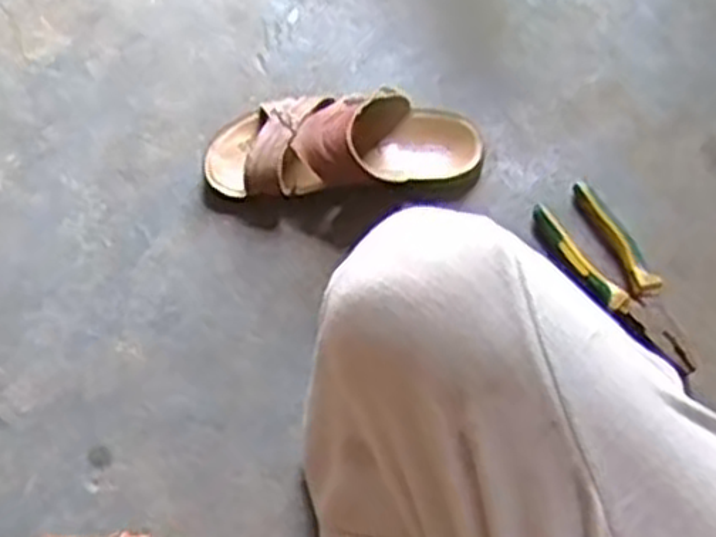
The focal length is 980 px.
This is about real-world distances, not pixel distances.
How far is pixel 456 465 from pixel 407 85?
0.670 metres

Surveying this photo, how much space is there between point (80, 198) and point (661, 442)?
0.674m

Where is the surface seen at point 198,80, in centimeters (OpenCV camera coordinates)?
(-15.9, -18.7, 96.7)

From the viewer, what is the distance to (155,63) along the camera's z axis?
971mm

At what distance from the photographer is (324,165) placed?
2.850 ft

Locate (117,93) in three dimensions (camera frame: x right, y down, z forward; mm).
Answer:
(-239, -174, 963)

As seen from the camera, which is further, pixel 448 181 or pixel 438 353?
pixel 448 181

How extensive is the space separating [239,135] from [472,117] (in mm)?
235

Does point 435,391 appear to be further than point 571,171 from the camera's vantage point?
No

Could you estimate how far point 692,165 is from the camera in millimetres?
956

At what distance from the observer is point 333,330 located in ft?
1.304

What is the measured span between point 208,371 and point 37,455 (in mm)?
162

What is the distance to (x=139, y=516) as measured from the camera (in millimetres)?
814

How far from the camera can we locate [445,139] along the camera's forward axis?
93.1 cm

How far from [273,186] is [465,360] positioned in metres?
0.542

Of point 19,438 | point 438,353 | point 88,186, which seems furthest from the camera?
point 88,186

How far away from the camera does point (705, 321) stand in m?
0.905

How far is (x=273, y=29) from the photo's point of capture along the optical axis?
986mm

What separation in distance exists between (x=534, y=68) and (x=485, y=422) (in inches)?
27.00

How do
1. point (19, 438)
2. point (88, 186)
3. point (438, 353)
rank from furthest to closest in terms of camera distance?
point (88, 186) → point (19, 438) → point (438, 353)

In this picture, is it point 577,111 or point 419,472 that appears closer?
point 419,472

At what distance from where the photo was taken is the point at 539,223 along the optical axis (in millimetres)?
909

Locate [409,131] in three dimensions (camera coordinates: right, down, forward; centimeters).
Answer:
(4.9, -13.0, 93.2)
